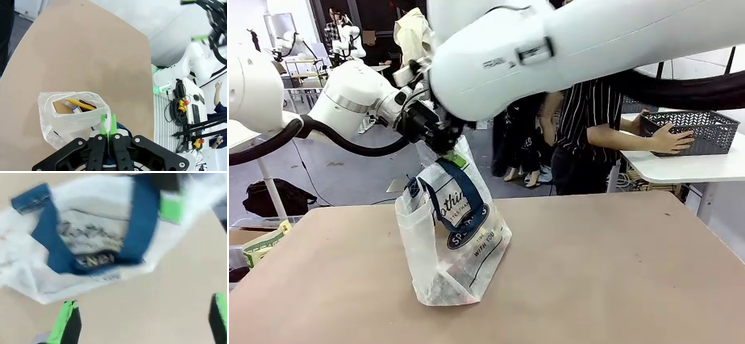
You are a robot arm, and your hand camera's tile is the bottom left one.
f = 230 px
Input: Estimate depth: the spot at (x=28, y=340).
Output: roughly 444 millimetres
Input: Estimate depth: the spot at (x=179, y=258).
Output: roughly 521 millimetres
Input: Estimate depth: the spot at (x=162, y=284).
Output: roughly 513 millimetres
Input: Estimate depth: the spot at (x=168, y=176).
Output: roughly 209 millimetres
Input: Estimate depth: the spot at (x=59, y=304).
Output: roughly 456 millimetres
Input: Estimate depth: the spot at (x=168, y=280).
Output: roughly 516 millimetres
